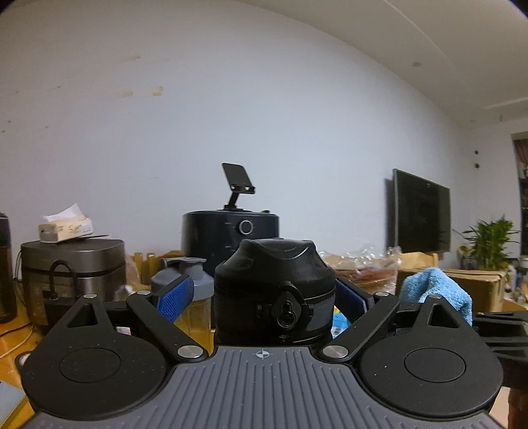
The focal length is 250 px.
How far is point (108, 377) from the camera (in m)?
0.046
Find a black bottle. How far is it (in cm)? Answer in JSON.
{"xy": [273, 290], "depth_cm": 9.8}
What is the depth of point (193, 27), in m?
0.926
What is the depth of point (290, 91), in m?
1.150
